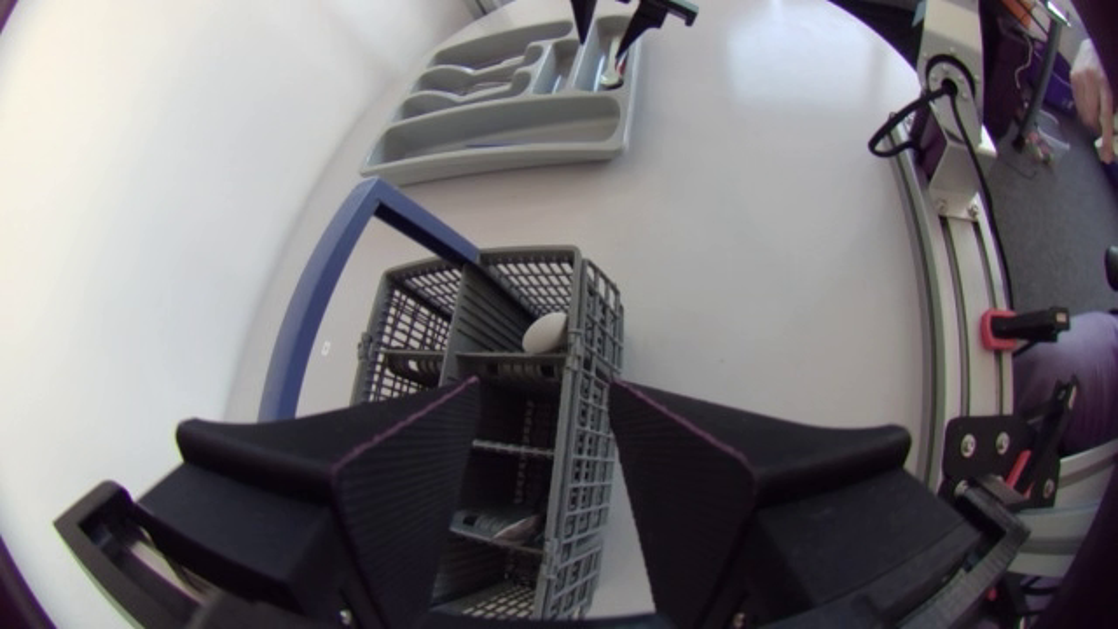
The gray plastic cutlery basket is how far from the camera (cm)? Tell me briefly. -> Roughly 28.0 centimeters.
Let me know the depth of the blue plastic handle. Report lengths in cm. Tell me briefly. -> 16.5 centimeters from the camera.
